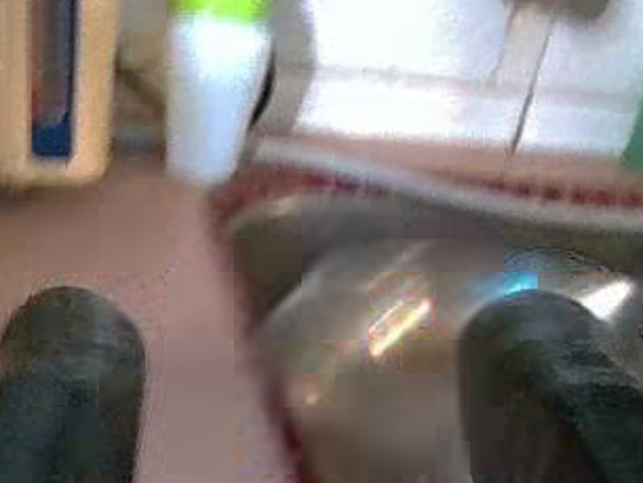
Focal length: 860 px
I need to know: is the point at [625, 254] over 32 cm from the camera? Yes or no? Answer: yes
depth from camera for the point at [218, 150] Answer: 44.3 cm
the depth at the point at [641, 140]? Answer: 60.5 cm
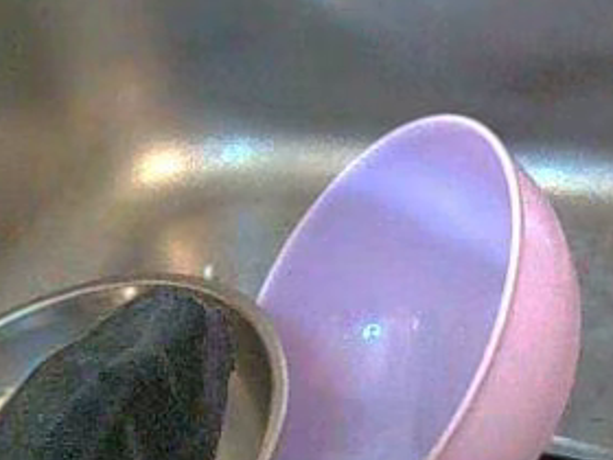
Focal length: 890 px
I need to know: is the point at [182, 211] over 80 cm from the camera? Yes or no? Answer: no
depth from camera for the point at [163, 307] Answer: 9.1 cm
the depth at the point at [154, 115]? Answer: 43.1 cm
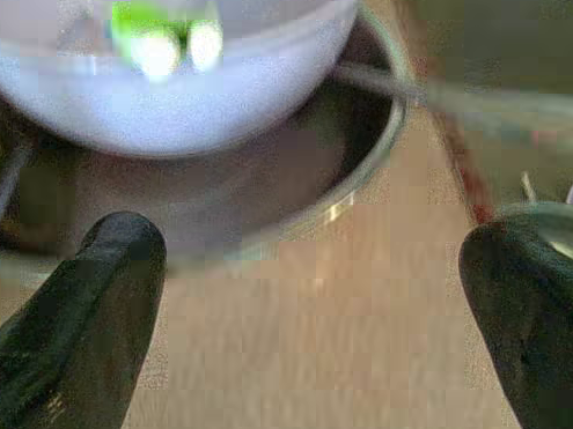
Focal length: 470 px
I need to know: is the point at [151, 130] over 8 cm from the camera? Yes or no? Answer: yes
depth from camera for the point at [541, 398] Answer: 7.1 cm
the depth at the point at [201, 143]? Answer: 15.0 cm
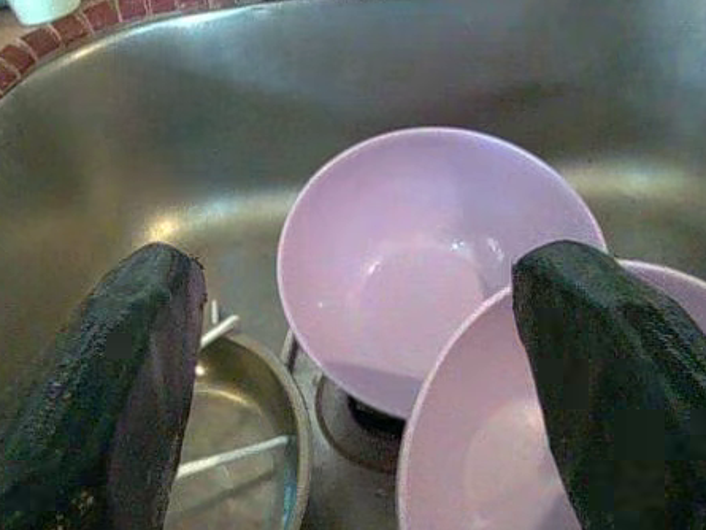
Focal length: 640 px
I need to know: is the point at [656, 338] over 20 cm from the camera? Yes or no? Answer: no
depth from camera for the point at [78, 359] Answer: 6.6 cm
the depth at the point at [457, 253]? Answer: 30.8 cm
